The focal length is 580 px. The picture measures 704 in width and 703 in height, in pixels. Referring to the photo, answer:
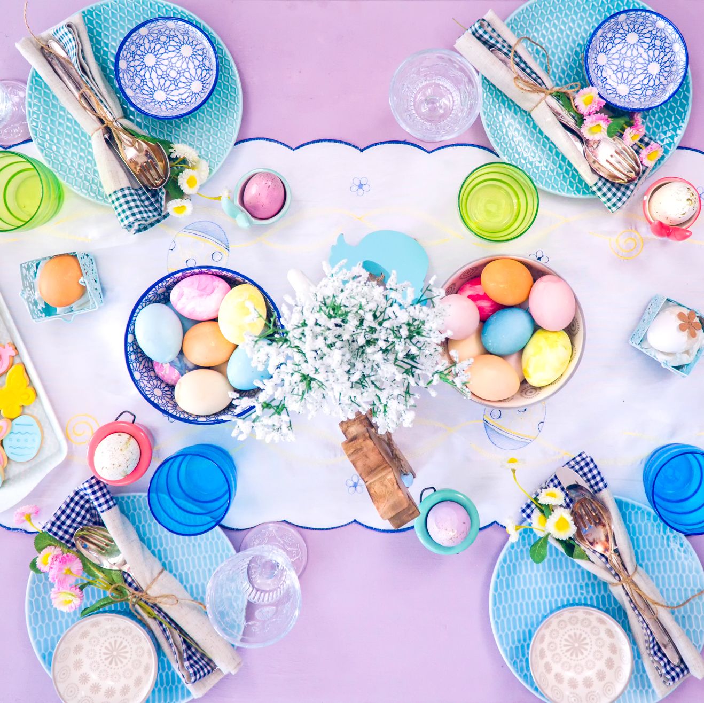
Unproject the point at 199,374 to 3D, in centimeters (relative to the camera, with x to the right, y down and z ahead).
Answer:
(-25, 4, 93)

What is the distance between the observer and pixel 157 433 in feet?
3.40

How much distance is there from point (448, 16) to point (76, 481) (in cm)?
107

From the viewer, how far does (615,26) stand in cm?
98

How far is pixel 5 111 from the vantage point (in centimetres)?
102

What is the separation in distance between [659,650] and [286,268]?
2.96 ft

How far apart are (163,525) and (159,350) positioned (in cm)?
31

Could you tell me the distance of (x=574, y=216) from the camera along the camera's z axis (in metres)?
1.01

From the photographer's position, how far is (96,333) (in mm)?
1031

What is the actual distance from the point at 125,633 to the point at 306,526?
0.36 meters

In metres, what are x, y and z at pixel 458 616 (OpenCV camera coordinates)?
(0.19, 0.48, 1.04)

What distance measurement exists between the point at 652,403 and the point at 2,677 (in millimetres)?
1287

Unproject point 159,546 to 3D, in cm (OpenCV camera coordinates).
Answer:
(-34, 34, 102)

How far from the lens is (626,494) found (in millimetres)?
1017

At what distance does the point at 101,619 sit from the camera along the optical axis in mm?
988

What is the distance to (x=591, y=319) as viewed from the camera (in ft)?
3.31

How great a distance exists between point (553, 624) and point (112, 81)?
1206mm

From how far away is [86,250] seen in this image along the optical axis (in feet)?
3.36
